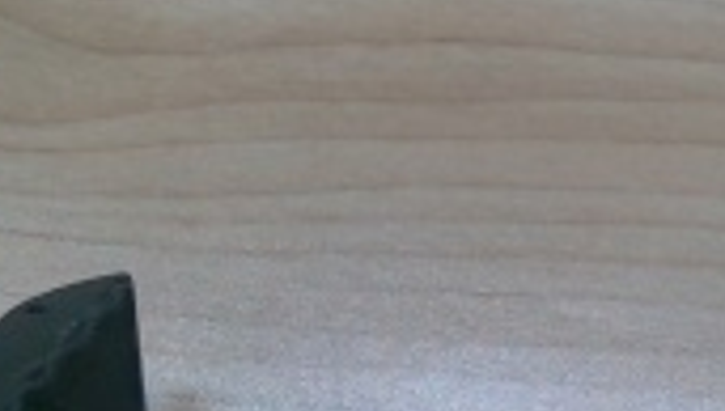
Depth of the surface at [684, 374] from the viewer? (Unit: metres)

Its depth is about 0.107 metres.

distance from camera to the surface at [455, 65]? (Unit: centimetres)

Its depth is about 13.4 centimetres.

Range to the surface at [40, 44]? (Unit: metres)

Maybe 0.140 metres.

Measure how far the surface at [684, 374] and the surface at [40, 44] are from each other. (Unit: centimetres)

About 10.2 centimetres apart.

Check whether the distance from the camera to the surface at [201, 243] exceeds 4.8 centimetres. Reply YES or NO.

YES

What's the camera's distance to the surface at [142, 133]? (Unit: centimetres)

Around 13.1 centimetres.

